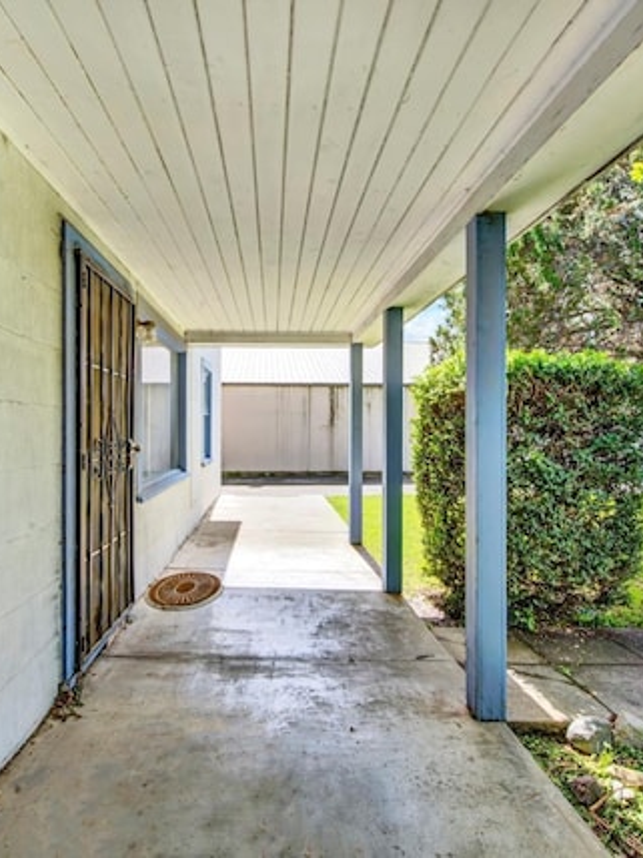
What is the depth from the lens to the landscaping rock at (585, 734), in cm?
240.0
